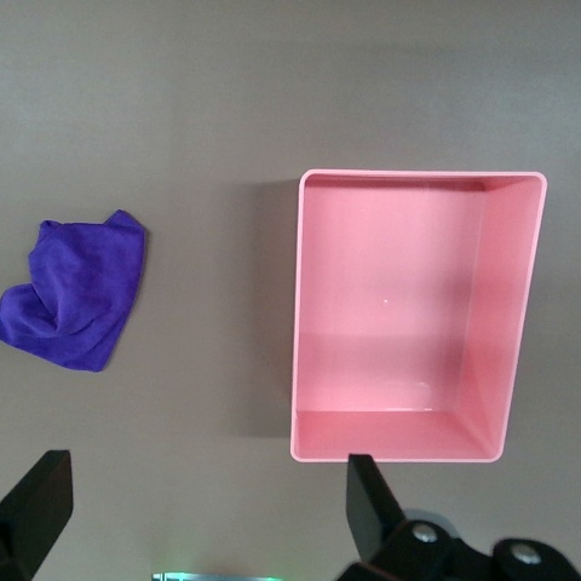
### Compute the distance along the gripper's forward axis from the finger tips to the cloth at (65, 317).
Estimated 390 mm.

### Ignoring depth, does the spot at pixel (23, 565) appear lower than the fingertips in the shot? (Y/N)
Y.

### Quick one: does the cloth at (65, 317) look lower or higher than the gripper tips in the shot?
In the shot, the cloth at (65, 317) appears higher than the gripper tips.

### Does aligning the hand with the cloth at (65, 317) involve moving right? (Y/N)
N

